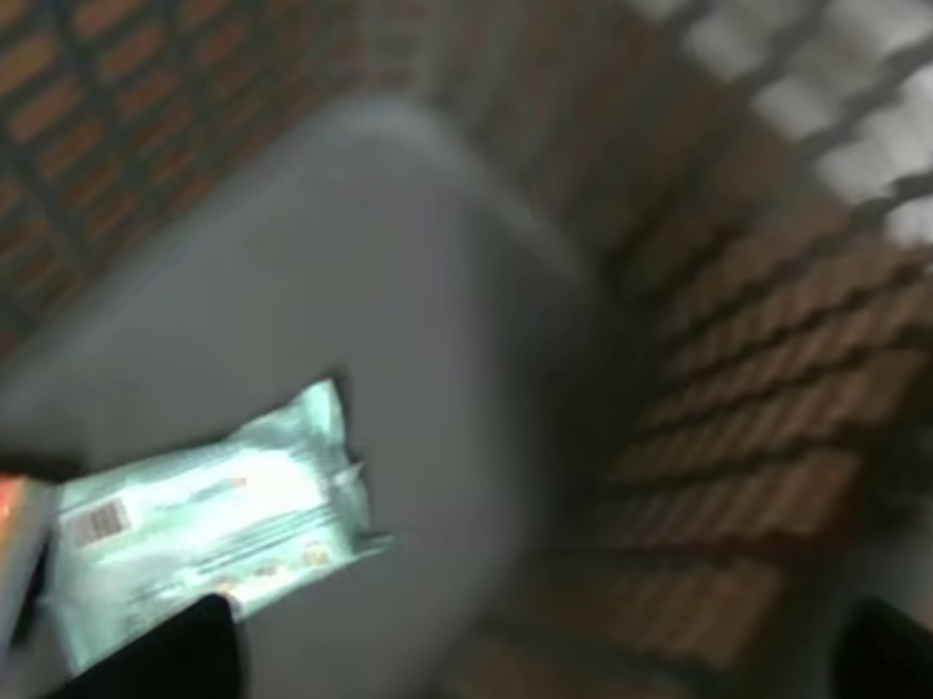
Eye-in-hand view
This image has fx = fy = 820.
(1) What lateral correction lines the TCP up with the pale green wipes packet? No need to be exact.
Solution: 13 centimetres left.
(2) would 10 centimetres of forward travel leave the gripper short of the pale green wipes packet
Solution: Yes.
